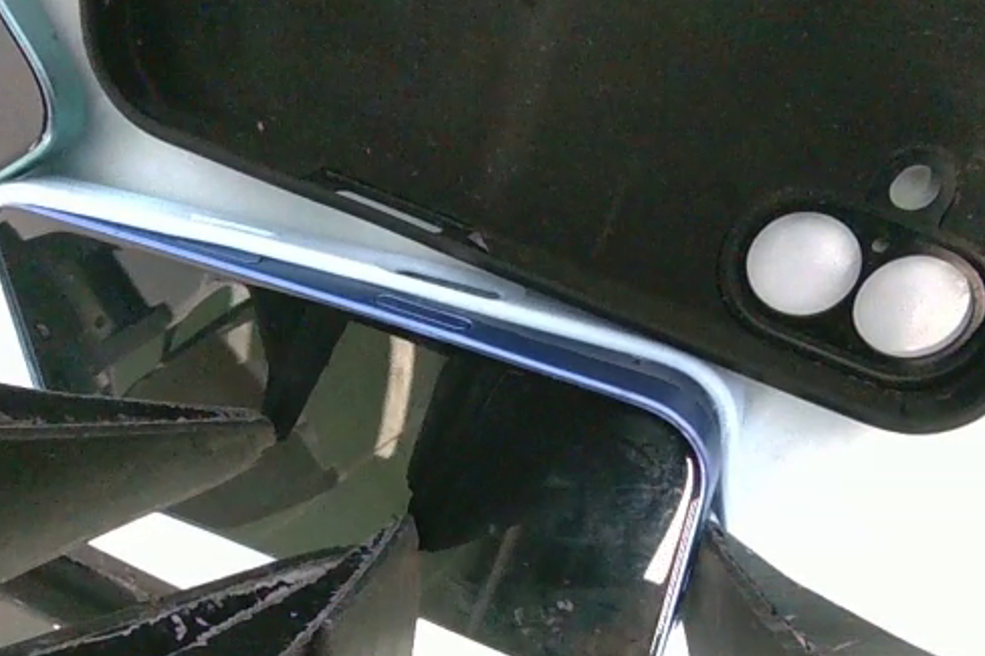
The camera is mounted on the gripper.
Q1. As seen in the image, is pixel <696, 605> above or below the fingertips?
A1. Below.

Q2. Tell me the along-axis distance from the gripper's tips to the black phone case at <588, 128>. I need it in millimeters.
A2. 30 millimeters.

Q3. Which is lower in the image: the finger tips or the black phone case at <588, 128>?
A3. The finger tips.

